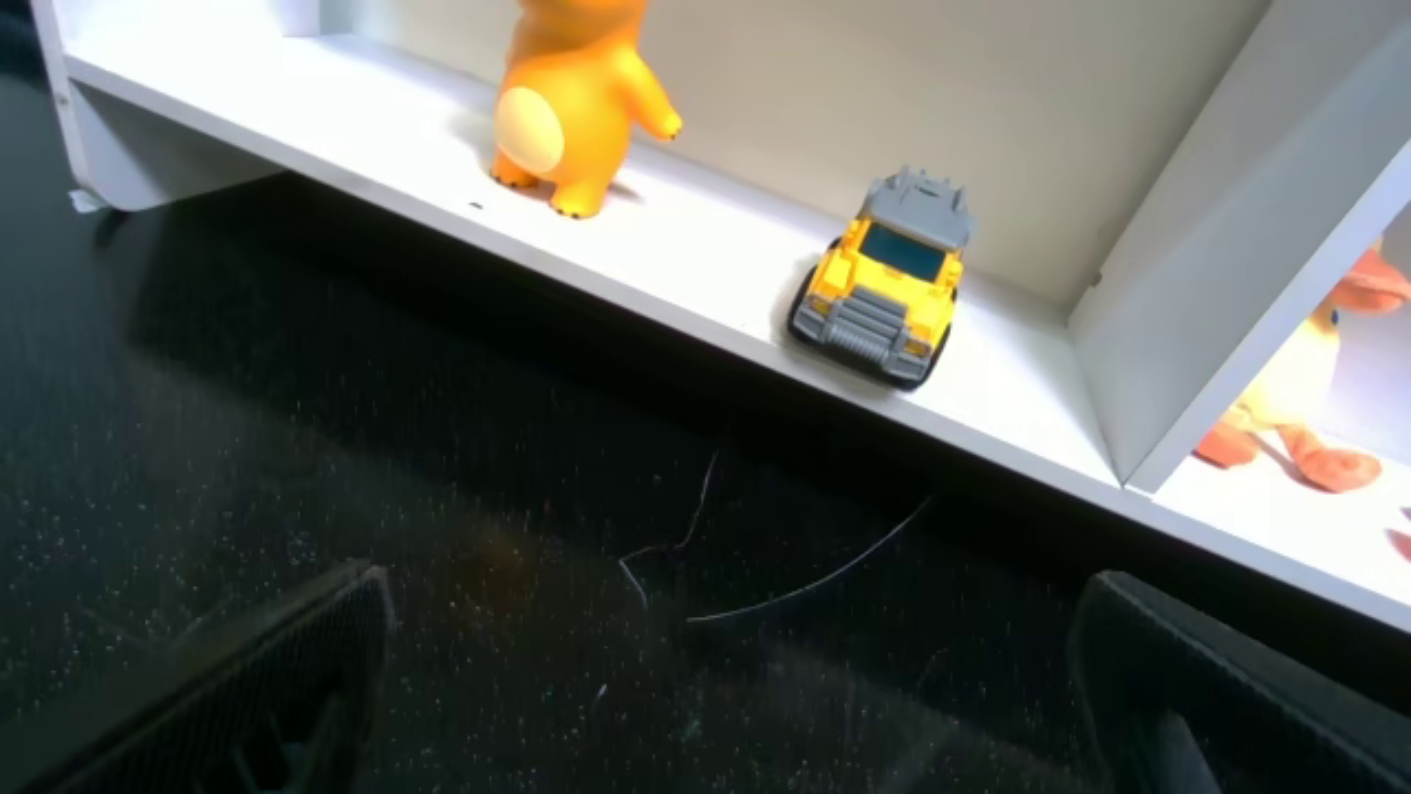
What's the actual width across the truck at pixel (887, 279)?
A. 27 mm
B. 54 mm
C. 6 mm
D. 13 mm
B.
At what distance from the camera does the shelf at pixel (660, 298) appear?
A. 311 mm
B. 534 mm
A.
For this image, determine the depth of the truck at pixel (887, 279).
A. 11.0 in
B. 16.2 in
A.
